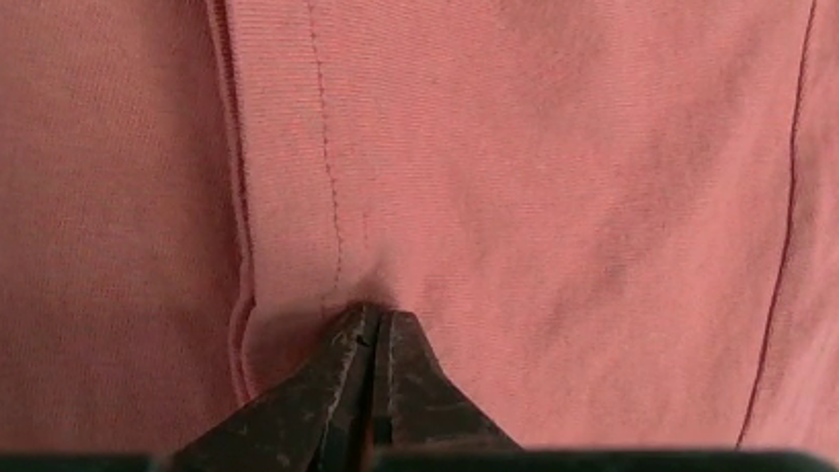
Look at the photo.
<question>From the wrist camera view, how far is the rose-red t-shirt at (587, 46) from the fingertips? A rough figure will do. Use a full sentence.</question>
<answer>The rose-red t-shirt at (587, 46) is located 7 cm from the end effector's fingertips.</answer>
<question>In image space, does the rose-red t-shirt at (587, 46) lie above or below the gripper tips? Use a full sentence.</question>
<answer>The rose-red t-shirt at (587, 46) appears above the gripper tips in the image.</answer>
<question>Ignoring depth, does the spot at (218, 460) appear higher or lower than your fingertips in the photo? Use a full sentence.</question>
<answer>The spot at (218, 460) is lower in the photo.</answer>
